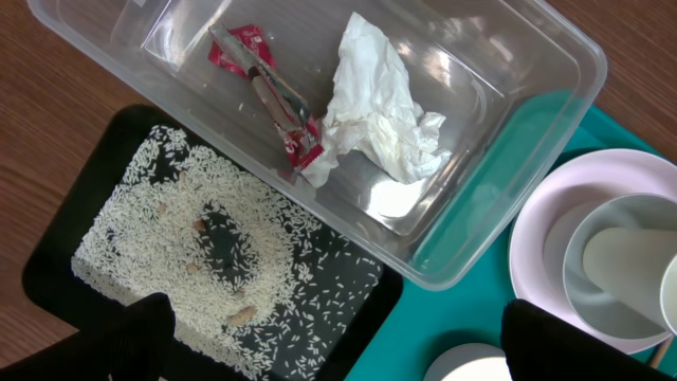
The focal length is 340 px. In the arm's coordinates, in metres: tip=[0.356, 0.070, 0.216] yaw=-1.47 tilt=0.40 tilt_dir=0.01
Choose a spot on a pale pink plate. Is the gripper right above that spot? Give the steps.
Pale pink plate: pixel (607, 174)
Going straight down, the gripper lands at: (329, 215)
Error right in the image ≈ 0.252 m
Error up in the image ≈ 0.042 m
Image right, in the arm's axes = (cos(yaw), sin(yaw)) = (cos(-1.47), sin(-1.47)) = (0.101, -0.995)
Image up, in the arm's axes = (-sin(yaw), cos(yaw)) = (0.995, 0.101)
Move = error right · image right + error up · image up = 0.252 · (0.101, -0.995) + 0.042 · (0.995, 0.101) = (0.067, -0.246) m
Goal = tip + move = (0.356, 0.070) + (0.067, -0.246) = (0.423, -0.176) m
Length of the move = √(0.067² + (-0.246)²) = 0.255 m
Lined up (within 0.02 m)? 0.255 ≥ 0.02, so no
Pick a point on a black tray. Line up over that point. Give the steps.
Black tray: pixel (57, 291)
Going straight down, the gripper lands at: (329, 215)
Error right in the image ≈ -0.249 m
Error up in the image ≈ -0.073 m
Image right, in the arm's axes = (cos(yaw), sin(yaw)) = (cos(-1.47), sin(-1.47)) = (0.101, -0.995)
Image up, in the arm's axes = (-sin(yaw), cos(yaw)) = (0.995, 0.101)
Move = error right · image right + error up · image up = -0.249 · (0.101, -0.995) + (-0.073) · (0.995, 0.101) = (-0.098, 0.240) m
Goal = tip + move = (0.356, 0.070) + (-0.098, 0.240) = (0.258, 0.310) m
Length of the move = √((-0.098)² + 0.240²) = 0.259 m
Already lined up (within 0.02 m)? 0.259 ≥ 0.02, so no
